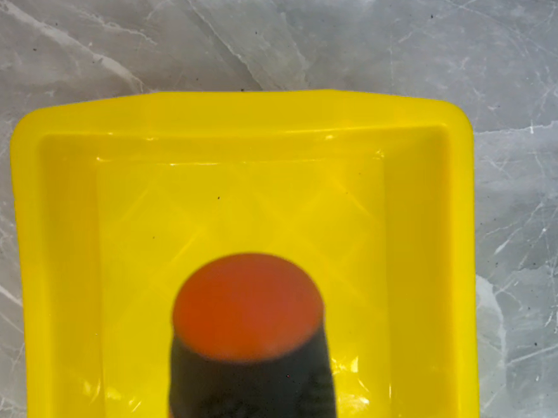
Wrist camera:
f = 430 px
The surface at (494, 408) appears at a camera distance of 25.2 centimetres.
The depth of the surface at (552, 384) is 25.7 centimetres.
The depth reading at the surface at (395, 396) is 23.5 centimetres.
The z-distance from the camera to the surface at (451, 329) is 17.3 centimetres.
